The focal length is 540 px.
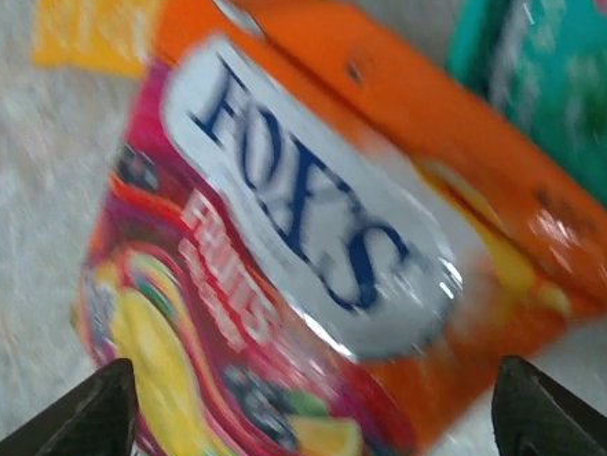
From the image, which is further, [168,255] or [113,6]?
[113,6]

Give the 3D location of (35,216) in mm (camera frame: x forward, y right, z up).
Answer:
(261, -130, 5)

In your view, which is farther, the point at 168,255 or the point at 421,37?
the point at 168,255

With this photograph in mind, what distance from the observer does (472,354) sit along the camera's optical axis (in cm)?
10.0

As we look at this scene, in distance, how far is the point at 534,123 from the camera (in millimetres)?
100

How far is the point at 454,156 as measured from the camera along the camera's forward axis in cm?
9.9

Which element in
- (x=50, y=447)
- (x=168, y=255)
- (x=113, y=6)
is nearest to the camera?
(x=50, y=447)

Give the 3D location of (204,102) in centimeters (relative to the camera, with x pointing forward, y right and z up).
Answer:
(14.1, -2.6, 3.3)

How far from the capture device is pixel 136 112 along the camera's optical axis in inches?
6.17

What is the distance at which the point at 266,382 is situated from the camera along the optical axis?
12.5 cm

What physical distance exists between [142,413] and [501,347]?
109 millimetres

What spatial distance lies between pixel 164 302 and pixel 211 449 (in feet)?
0.132

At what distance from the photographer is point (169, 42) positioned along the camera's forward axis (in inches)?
5.78

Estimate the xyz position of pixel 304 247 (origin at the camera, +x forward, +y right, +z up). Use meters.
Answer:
(0.114, 0.000, -0.004)

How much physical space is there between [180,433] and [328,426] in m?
0.050

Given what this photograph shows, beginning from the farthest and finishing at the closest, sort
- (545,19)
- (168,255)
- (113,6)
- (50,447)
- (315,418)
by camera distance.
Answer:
(113,6) → (168,255) → (315,418) → (545,19) → (50,447)

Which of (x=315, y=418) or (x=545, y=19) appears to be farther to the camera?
(x=315, y=418)

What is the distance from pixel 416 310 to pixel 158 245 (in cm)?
8.0

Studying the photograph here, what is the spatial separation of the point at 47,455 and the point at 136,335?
95mm

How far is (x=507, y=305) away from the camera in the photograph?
3.71 inches

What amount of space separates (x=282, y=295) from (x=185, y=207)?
0.141ft

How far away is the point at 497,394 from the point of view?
0.094 m

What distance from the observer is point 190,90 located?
0.143 meters
